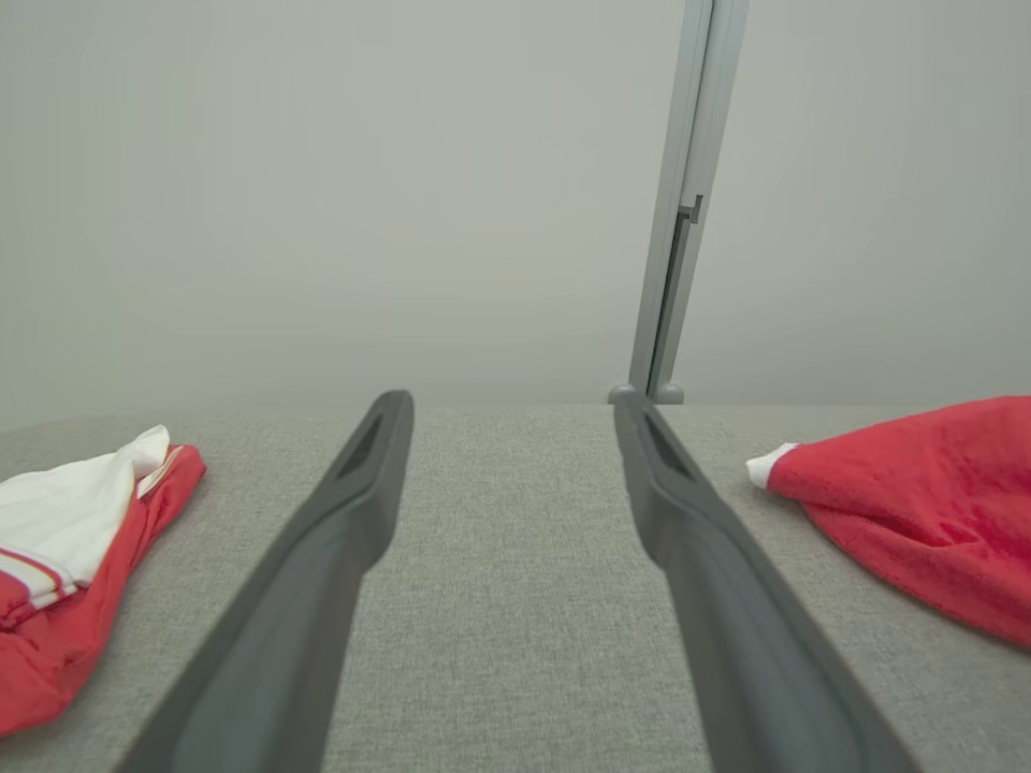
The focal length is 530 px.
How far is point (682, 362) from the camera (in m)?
0.74
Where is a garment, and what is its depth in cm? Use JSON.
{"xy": [1024, 506], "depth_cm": 24.3}
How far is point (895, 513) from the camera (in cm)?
26.3
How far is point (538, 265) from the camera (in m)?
0.66
